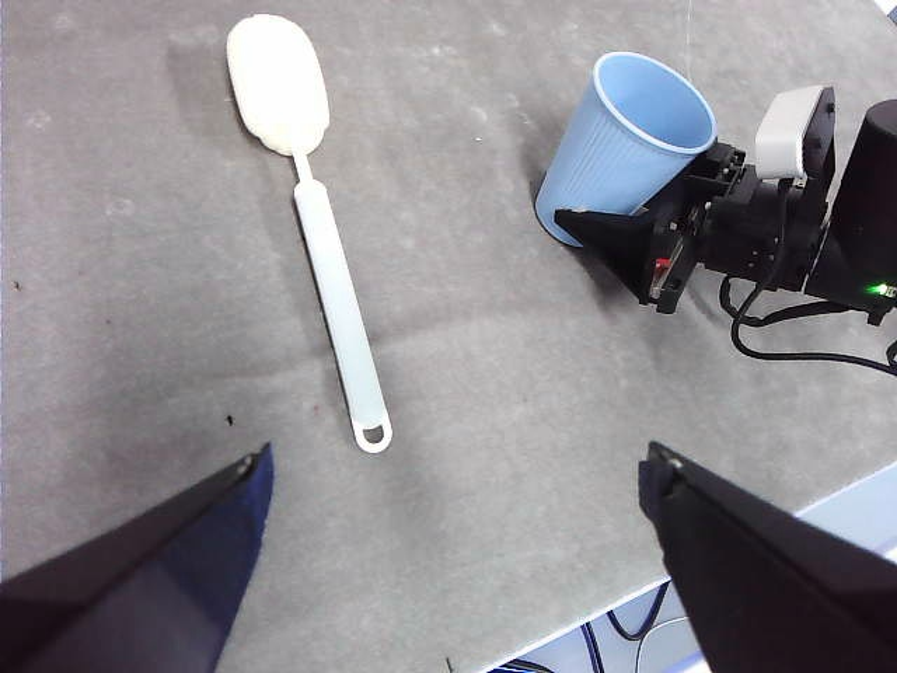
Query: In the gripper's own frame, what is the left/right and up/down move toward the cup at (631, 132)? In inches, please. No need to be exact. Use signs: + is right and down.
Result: (4, -2)
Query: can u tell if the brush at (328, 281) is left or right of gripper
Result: left
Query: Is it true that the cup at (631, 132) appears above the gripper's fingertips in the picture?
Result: yes
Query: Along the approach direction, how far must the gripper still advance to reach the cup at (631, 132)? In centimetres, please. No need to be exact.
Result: 25
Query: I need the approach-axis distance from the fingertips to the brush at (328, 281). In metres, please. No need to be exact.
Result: 0.23
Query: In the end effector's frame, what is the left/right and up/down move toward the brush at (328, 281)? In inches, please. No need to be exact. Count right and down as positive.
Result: (-3, 1)
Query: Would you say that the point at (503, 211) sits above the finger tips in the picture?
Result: yes
